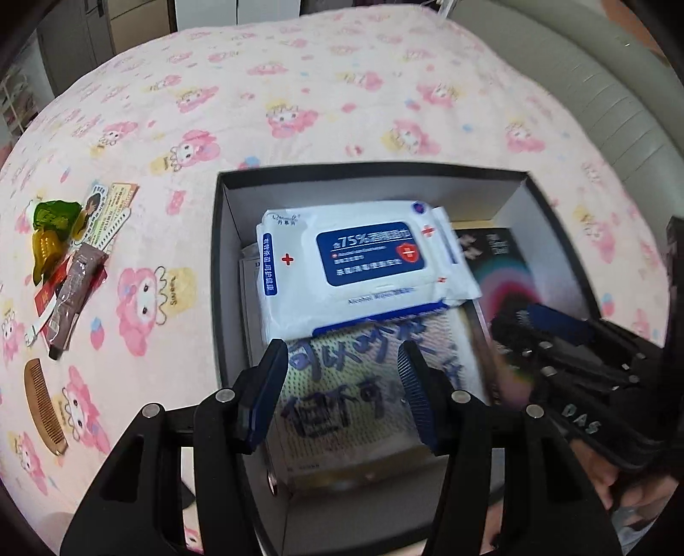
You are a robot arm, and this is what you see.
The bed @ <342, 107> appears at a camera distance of 0.349 meters.
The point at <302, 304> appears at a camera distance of 0.165 meters.
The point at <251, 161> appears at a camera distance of 0.280 meters.
